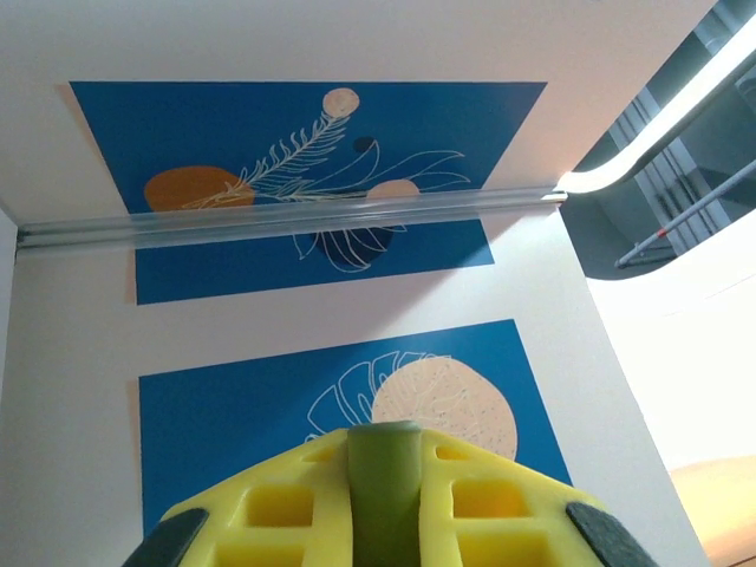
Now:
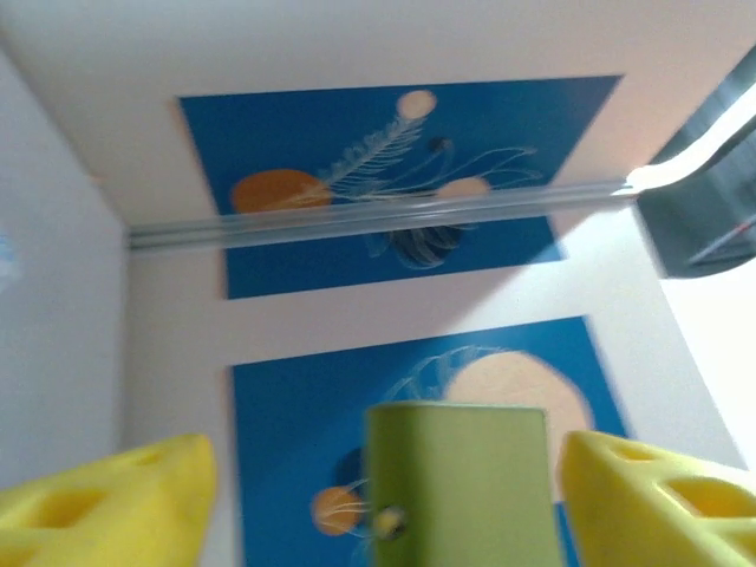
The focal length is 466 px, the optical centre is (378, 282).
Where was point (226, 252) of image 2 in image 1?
[135, 253]
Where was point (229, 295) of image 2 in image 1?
[138, 300]
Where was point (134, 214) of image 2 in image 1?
[27, 210]
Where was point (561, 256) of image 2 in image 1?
[491, 260]
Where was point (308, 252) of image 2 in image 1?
[230, 254]
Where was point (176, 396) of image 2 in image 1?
[75, 413]
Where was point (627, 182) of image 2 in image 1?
[557, 187]
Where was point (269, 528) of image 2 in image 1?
hidden
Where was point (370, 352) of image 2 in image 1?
[294, 360]
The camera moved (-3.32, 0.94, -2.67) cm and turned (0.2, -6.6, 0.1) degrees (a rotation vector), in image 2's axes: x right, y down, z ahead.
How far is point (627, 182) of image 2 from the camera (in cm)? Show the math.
Match in image 1: (557, 187)
Lens distortion: small
With the camera's turn undone = (557, 187) rotated by (-0.2, 6.6, -0.1) degrees = (621, 183)
Parallax in x = 621 - 627 = -6 px, too small to triangulate
Estimated depth ~ 95.9 cm
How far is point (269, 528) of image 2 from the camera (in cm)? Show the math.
Match in image 1: hidden, so can't triangulate
Estimated depth ~ 62.4 cm
